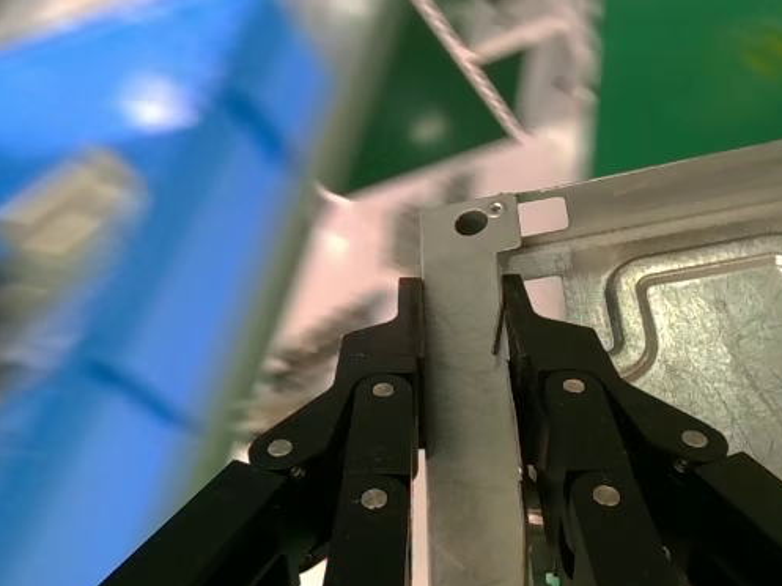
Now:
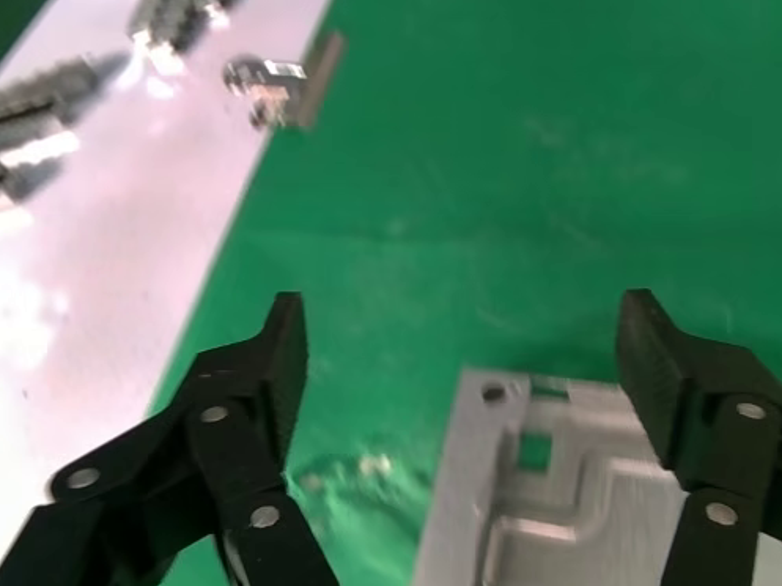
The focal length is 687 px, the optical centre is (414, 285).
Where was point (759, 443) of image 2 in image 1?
on the gripper
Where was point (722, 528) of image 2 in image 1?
on the gripper
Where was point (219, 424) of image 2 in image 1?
on the gripper
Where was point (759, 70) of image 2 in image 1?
out of view
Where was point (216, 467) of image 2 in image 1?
on the gripper
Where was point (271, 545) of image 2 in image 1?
on the gripper
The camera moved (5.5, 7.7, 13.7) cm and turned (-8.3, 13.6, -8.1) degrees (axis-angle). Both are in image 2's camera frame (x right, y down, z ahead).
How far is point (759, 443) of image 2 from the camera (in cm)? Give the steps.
Match in image 1: it moves with the camera, so can't triangulate
Depth by eye ≈ 10.7 cm
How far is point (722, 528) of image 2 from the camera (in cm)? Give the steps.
Match in image 1: it moves with the camera, so can't triangulate
Depth by eye ≈ 9.0 cm
